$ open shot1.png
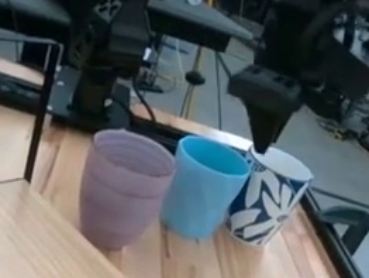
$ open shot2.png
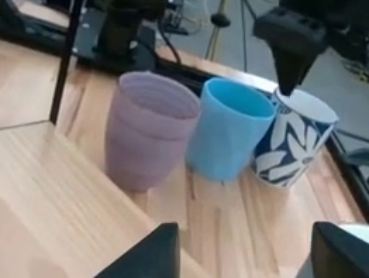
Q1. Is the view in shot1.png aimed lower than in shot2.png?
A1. no

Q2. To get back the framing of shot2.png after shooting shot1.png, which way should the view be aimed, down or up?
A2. down

